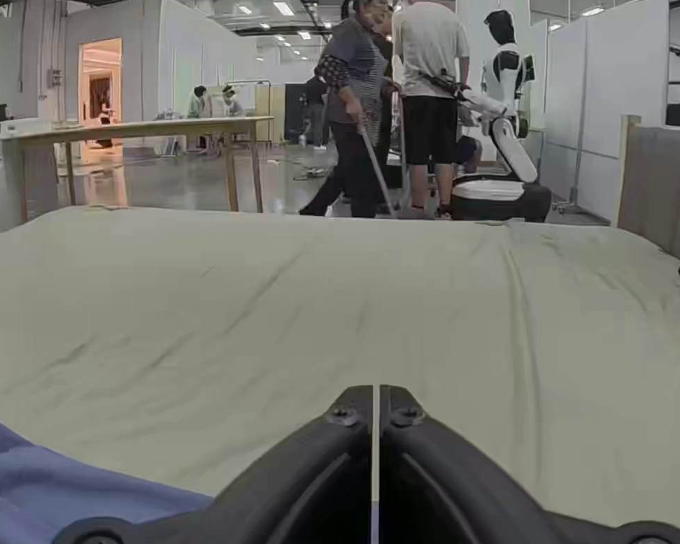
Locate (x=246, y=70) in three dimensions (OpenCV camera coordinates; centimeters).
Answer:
(-194.2, -394.4, 709.1)

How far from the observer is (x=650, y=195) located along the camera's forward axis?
87.8 centimetres

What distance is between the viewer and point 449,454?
3.04 inches

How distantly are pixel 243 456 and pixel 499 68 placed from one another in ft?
8.30

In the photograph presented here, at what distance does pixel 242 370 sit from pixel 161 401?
0.11m

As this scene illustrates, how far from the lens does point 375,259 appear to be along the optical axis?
85.0cm

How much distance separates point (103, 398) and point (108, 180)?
557.7 cm

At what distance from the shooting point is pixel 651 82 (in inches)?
74.60

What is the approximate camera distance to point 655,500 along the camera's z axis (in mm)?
250

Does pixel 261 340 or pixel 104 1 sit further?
pixel 104 1

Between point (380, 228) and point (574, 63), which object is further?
point (574, 63)

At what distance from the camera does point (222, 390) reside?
44.1 centimetres

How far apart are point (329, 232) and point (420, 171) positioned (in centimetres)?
168.7

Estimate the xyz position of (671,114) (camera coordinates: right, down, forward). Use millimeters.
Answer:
(3779, -1701, 3194)

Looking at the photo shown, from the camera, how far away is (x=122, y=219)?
1.15m

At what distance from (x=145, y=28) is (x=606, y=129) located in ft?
23.77

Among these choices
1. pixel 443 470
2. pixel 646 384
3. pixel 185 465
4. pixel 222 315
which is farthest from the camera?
pixel 222 315

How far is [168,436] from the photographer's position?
365 mm

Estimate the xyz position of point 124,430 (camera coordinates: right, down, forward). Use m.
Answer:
(-0.226, 0.170, 0.363)

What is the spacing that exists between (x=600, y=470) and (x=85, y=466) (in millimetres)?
486

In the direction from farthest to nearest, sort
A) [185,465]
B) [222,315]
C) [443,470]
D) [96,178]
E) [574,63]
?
[96,178], [574,63], [222,315], [185,465], [443,470]

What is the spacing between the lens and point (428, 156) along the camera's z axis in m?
2.48

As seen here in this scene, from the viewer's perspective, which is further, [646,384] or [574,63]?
[574,63]
